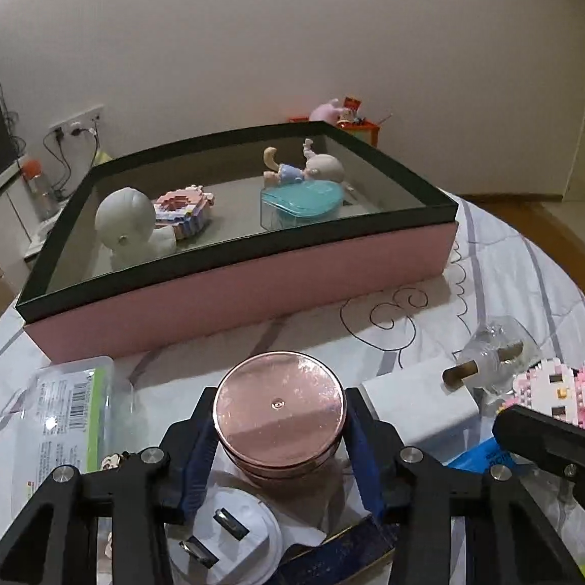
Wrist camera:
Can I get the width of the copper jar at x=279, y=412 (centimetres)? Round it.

Somewhere near 4 centimetres.

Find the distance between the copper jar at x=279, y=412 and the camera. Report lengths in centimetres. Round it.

Looks like 10 centimetres.

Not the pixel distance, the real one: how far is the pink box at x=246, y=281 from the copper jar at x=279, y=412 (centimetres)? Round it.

I get 8 centimetres.

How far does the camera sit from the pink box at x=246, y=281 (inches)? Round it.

Depth: 6 inches.

